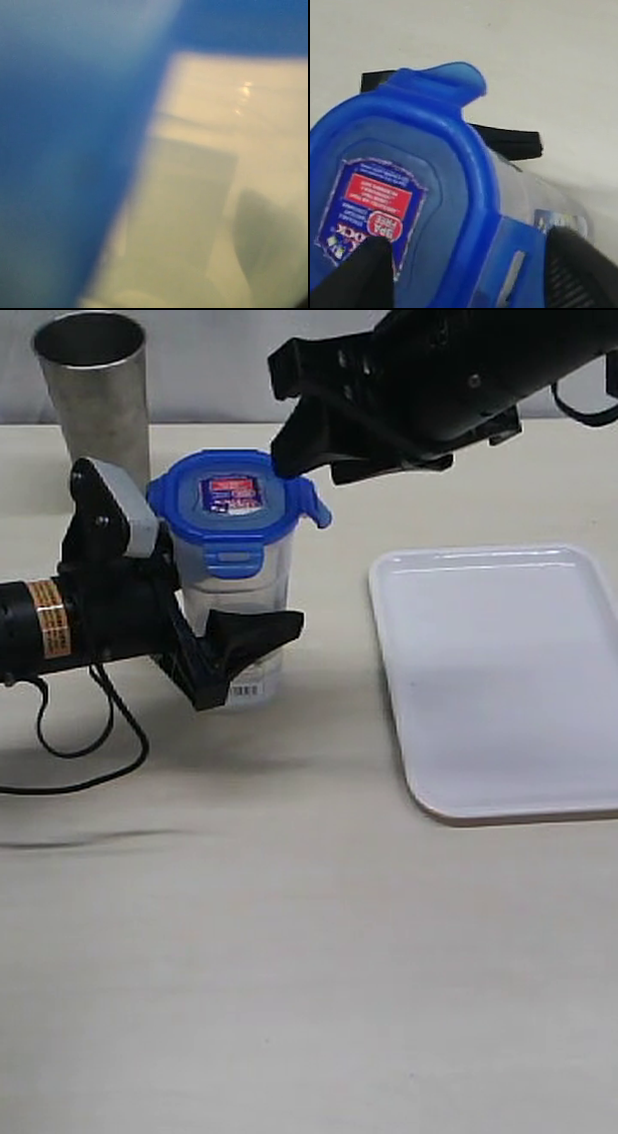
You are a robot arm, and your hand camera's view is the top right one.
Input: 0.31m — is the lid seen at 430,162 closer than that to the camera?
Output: yes
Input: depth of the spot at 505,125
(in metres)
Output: 0.356m
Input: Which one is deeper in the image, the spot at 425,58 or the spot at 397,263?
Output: the spot at 425,58
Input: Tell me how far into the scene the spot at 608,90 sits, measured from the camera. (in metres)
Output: 0.331m
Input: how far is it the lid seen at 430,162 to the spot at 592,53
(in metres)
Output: 0.231m
